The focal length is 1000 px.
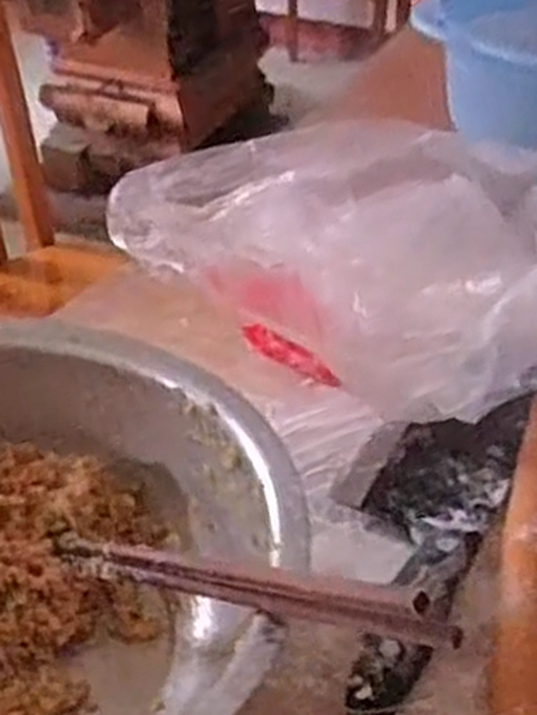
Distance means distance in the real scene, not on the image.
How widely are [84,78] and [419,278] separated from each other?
158.8cm

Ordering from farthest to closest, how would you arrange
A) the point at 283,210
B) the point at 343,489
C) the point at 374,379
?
the point at 283,210 > the point at 374,379 > the point at 343,489

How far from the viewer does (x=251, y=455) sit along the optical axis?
16.78 inches

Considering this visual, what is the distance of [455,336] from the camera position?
1.763 feet

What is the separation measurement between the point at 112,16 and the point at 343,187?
5.278ft

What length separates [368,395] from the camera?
0.546 meters

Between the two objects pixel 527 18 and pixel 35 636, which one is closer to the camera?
pixel 35 636

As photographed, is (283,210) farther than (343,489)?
Yes

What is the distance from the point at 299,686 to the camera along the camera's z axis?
408 millimetres

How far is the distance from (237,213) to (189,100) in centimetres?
168.4

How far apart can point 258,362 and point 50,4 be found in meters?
1.618

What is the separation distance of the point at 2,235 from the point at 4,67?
205 mm

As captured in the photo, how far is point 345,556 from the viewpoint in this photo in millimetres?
481

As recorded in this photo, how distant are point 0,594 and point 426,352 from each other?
0.847 feet

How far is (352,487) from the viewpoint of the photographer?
503 millimetres

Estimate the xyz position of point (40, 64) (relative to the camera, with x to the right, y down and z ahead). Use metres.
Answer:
(-0.457, -0.578, 2.141)

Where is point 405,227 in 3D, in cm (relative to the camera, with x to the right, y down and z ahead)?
(9.0, -8.3, 67.6)

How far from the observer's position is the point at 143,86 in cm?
216.3

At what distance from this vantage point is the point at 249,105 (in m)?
2.405

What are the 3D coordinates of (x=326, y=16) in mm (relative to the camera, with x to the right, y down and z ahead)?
(153, -863, 2744)

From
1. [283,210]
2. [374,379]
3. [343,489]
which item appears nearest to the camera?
[343,489]

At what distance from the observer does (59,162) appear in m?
2.292
